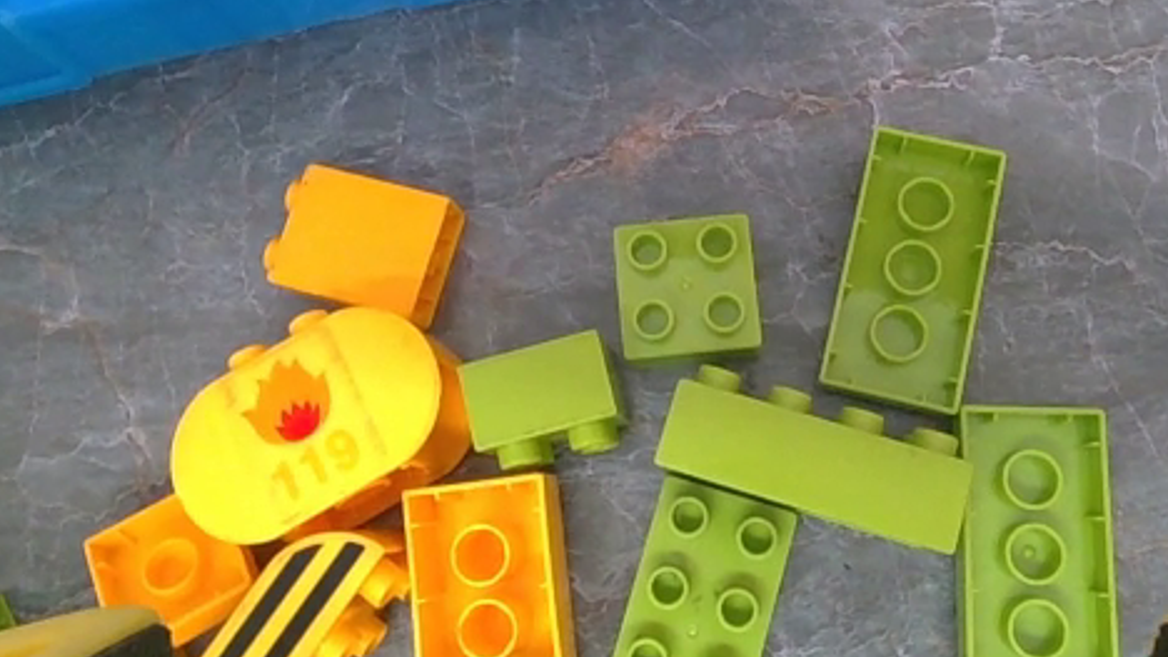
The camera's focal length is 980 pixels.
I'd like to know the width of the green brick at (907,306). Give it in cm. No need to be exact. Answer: 3cm
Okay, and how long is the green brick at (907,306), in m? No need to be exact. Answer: 0.06m
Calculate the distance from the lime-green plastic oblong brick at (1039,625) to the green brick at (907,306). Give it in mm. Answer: 75mm
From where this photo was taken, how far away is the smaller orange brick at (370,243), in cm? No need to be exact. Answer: 24cm
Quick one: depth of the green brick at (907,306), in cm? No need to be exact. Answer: 23cm
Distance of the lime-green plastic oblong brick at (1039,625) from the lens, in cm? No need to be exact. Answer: 21cm
